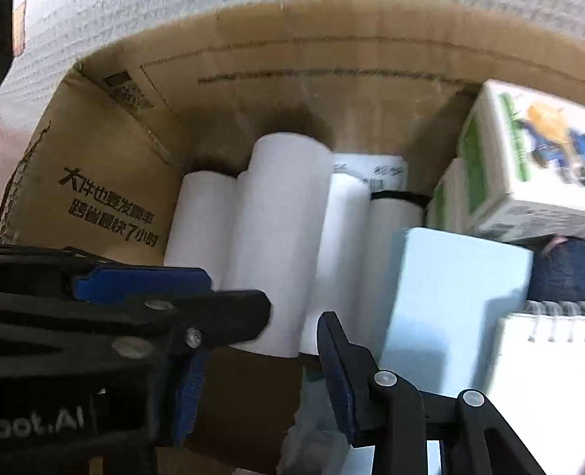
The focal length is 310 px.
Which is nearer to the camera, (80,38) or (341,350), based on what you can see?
(341,350)

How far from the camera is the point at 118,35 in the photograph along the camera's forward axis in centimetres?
17.8

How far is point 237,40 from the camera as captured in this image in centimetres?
12.8

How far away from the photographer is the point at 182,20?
117 mm

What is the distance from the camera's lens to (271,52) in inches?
5.23

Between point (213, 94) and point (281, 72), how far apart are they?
0.046 m

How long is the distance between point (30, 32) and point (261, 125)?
266 millimetres

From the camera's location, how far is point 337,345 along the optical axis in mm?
96

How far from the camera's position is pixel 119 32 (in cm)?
17.5

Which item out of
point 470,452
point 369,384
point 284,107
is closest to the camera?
point 470,452

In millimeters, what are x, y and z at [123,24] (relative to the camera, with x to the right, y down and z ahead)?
(-125, -166, 169)

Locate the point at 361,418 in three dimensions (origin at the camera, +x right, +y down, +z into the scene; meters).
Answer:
(0.019, 0.045, 0.067)

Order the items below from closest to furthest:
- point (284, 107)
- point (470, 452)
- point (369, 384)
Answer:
point (470, 452)
point (369, 384)
point (284, 107)

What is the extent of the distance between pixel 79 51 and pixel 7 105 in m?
0.213

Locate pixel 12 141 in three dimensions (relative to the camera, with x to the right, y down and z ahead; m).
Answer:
(-0.404, -0.144, 0.296)

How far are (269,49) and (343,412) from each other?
152 millimetres

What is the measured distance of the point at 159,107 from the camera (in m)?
0.179

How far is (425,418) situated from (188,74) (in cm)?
19.0

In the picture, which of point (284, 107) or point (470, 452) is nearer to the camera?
point (470, 452)

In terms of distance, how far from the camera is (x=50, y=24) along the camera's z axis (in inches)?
6.37

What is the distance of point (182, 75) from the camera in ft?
0.501
